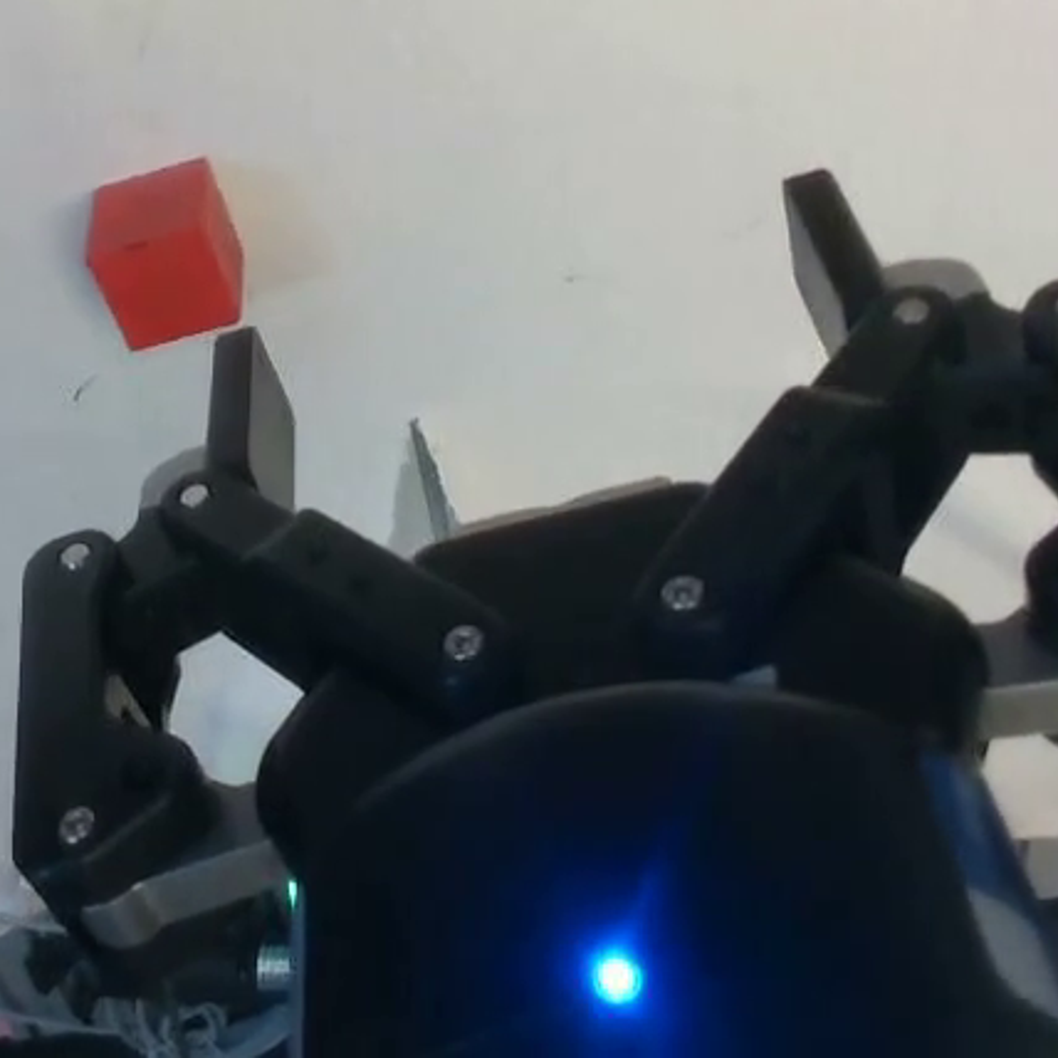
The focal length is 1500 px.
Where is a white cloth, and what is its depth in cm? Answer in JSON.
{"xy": [584, 95], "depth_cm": 59.8}
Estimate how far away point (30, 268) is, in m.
0.643
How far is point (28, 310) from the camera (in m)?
0.658
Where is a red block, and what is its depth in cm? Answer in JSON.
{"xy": [166, 250], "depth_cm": 57.9}
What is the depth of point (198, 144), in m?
0.606
